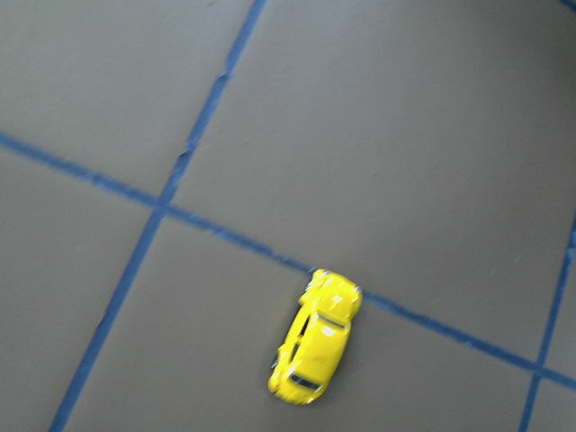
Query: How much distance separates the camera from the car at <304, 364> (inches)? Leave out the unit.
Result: 12.7
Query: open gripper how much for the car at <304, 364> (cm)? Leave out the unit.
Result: 4.9
